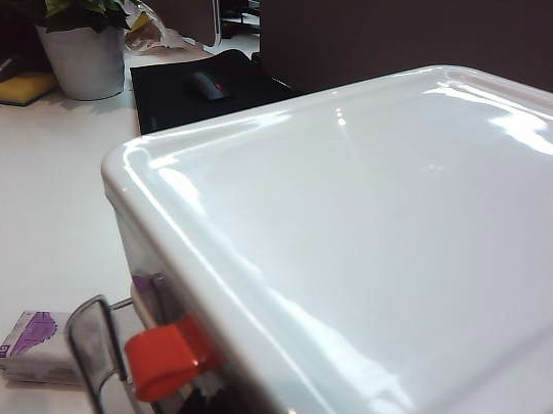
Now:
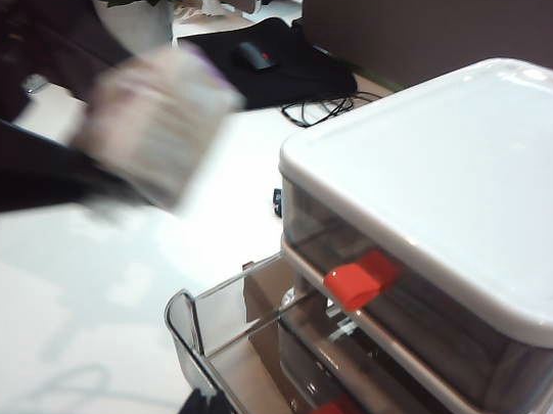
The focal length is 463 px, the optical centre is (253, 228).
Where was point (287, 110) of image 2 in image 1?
hidden
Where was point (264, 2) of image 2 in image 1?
[225, 35]
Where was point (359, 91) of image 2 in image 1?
hidden
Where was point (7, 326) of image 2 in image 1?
out of view
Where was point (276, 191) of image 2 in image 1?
hidden
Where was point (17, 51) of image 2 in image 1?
moved
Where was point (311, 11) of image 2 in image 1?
[268, 43]
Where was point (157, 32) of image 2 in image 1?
[106, 60]
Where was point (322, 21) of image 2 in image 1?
[279, 53]
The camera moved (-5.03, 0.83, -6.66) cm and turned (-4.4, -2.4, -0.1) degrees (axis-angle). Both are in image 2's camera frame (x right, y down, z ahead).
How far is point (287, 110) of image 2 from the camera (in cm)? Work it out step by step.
Same point in image 1: hidden, so can't triangulate
Depth by eye ≈ 78.8 cm
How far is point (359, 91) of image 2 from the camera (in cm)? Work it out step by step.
Same point in image 1: hidden, so can't triangulate
Depth by eye ≈ 83.3 cm
